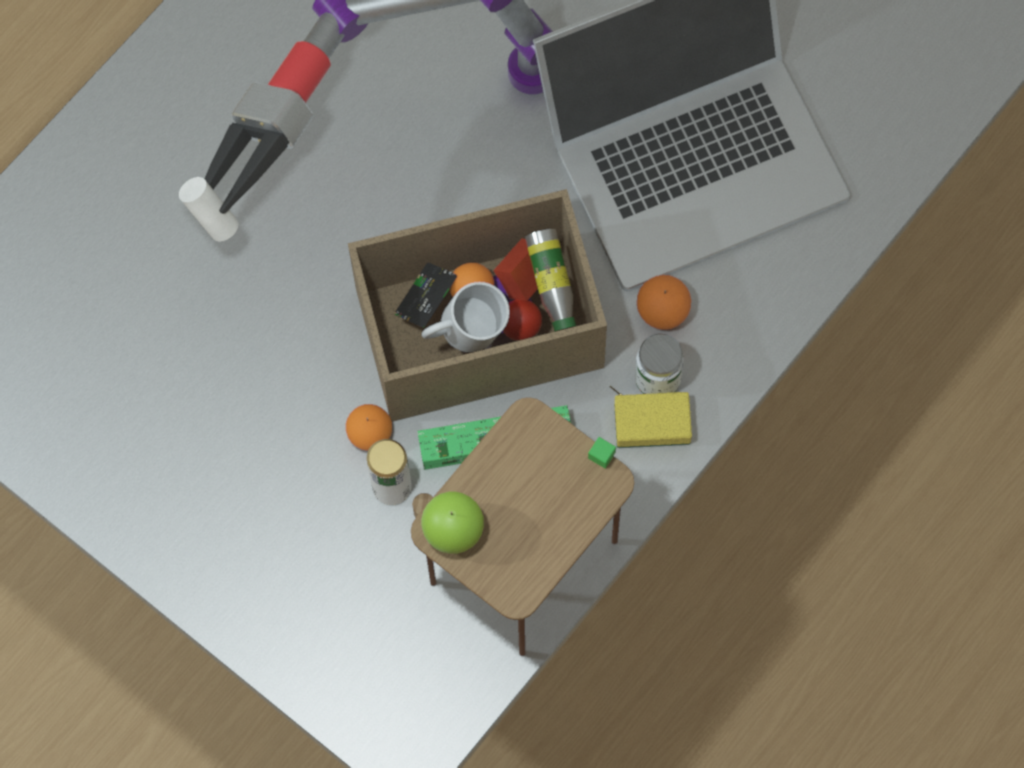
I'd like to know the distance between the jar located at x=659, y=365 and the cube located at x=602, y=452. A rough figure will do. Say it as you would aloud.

twenty-seven centimetres

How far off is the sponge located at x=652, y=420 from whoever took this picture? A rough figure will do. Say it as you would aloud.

three hundred seventy-seven centimetres

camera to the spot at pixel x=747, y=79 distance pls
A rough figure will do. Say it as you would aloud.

three hundred ninety-five centimetres

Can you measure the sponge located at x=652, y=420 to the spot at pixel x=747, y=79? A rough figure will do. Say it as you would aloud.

fifty-three centimetres

